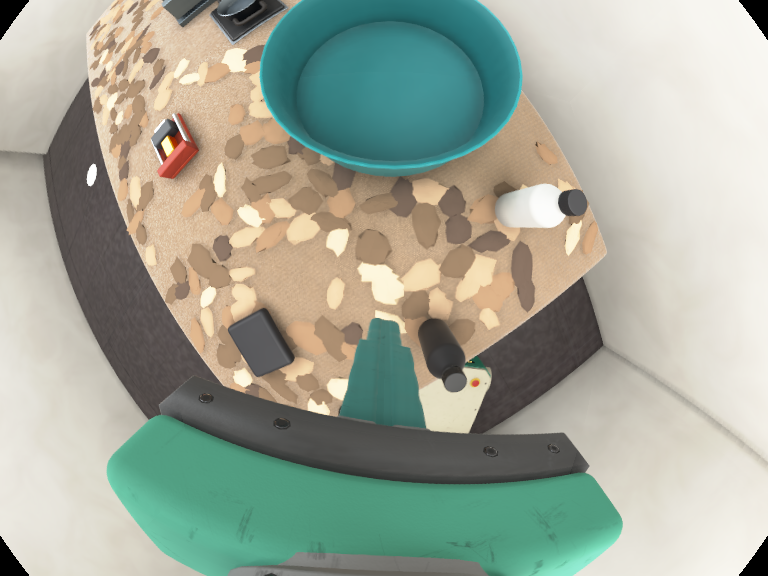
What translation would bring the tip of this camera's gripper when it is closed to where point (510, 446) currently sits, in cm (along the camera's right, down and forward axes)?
(3.9, 1.3, -13.8)

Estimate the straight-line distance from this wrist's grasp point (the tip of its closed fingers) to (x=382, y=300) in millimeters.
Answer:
277

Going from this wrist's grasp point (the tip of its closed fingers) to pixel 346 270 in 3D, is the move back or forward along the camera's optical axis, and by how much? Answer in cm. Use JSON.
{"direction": "forward", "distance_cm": 26.8}

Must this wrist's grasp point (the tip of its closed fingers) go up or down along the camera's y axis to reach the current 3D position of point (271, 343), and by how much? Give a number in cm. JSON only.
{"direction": "down", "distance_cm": 6.8}

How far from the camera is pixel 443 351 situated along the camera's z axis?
1.190 feet

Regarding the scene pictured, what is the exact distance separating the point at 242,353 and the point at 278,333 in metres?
0.09

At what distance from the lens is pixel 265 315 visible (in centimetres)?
46.8

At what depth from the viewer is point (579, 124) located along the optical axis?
2.121 ft

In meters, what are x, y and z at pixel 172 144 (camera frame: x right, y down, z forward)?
(-0.424, -0.288, 0.384)

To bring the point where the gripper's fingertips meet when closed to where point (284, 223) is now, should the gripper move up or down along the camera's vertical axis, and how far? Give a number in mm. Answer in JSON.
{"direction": "up", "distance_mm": 148}

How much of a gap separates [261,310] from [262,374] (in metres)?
0.13

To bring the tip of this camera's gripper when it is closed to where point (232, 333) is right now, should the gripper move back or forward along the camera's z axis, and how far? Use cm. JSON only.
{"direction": "forward", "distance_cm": 26.6}

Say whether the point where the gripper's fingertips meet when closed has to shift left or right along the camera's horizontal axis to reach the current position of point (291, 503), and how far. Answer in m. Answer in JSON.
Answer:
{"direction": "left", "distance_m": 0.017}

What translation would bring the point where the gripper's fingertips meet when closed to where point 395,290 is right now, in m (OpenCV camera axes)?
(0.021, -0.030, 0.271)

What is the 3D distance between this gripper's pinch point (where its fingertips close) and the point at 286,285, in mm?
329

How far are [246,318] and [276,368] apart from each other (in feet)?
0.36

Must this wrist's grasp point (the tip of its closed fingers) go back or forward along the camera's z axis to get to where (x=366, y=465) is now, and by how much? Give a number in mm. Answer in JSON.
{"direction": "back", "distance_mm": 150}

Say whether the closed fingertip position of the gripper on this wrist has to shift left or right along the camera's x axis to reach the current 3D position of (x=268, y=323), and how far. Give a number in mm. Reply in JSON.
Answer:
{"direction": "left", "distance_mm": 209}

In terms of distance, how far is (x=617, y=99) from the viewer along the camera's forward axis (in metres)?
0.43

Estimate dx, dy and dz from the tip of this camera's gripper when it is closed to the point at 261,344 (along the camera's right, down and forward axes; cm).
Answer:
(-22.9, 7.1, 26.9)
